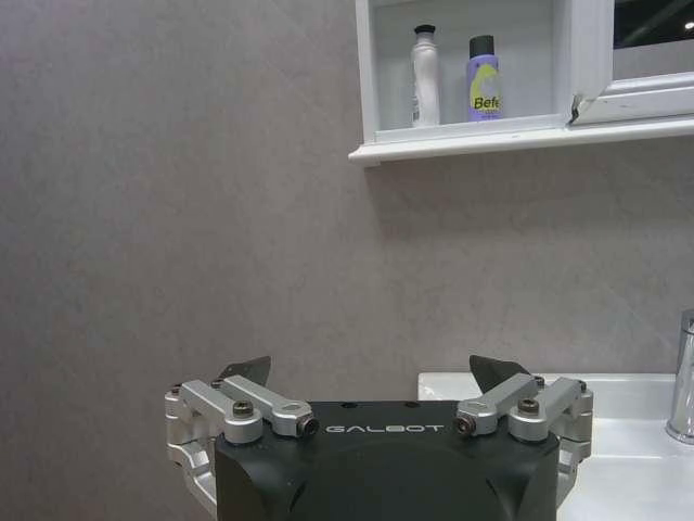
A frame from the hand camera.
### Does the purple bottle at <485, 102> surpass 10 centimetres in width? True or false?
false

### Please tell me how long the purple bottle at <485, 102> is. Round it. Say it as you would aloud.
twelve centimetres

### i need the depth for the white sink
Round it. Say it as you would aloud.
sixty centimetres

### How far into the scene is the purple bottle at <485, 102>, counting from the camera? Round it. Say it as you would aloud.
sixty-one centimetres

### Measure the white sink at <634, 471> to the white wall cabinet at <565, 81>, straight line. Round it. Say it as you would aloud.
fifty-six centimetres

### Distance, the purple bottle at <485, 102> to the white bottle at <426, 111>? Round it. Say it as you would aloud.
eight centimetres

